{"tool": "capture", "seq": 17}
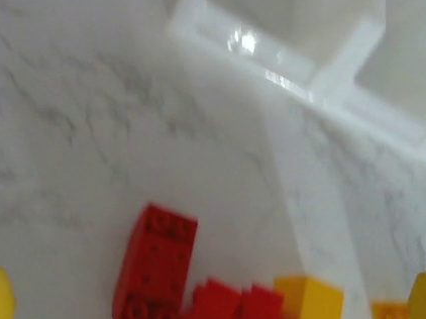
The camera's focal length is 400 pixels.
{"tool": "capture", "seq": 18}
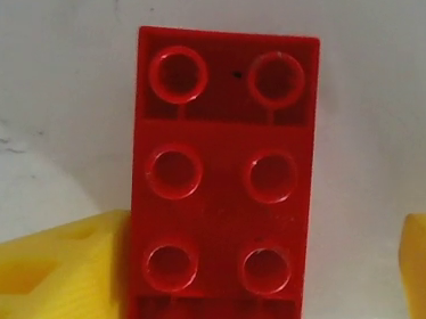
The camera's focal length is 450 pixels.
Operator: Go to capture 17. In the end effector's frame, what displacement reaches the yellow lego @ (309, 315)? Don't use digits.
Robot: Right: fifty-eight millimetres, down: one hundred sixteen millimetres and forward: ninety millimetres
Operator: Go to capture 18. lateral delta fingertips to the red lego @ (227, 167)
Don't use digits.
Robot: Left: eight millimetres
